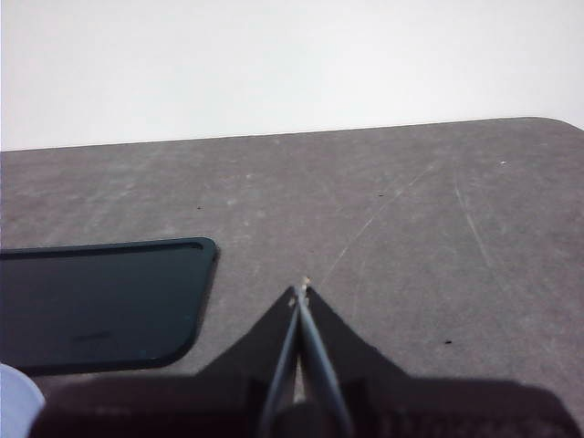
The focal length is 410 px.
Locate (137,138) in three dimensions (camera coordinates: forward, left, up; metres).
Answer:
(0.759, 0.297, 0.146)

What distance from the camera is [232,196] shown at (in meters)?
0.537

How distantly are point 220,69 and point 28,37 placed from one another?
312 millimetres

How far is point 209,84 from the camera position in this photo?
71.8 cm

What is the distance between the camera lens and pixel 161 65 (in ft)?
2.298

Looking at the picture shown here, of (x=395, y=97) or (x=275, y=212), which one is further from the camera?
(x=395, y=97)

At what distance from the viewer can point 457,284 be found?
35.5cm

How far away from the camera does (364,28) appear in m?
0.683

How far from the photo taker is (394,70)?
71.7 centimetres

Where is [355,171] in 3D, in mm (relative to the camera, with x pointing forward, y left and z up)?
(591, -81, 67)

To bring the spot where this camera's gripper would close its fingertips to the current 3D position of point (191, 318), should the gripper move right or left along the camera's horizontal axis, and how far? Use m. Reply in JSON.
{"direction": "left", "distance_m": 0.086}

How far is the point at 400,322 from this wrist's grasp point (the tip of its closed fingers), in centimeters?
21.6

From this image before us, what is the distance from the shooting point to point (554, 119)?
76.7 cm

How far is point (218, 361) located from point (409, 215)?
1.329ft

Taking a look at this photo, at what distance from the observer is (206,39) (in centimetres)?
68.3

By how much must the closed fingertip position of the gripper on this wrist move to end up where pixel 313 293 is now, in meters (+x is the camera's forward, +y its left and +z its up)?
(0.003, -0.003, 0.006)

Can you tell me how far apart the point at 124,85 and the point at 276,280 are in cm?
52.6

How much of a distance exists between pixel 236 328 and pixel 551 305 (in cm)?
24.9

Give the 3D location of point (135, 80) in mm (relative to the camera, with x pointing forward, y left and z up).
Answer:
(711, 281, 236)

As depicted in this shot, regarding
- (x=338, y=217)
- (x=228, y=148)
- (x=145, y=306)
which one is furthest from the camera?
(x=228, y=148)

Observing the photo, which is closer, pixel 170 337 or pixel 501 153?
pixel 170 337

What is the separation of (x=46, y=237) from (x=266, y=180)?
0.275 m

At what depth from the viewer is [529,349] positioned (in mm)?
290

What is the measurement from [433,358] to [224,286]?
184 mm

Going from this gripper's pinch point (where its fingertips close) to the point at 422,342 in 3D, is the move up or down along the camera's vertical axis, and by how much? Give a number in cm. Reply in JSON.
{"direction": "down", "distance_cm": 6.1}

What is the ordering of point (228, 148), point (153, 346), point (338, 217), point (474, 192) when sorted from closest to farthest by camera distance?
point (153, 346) < point (338, 217) < point (474, 192) < point (228, 148)
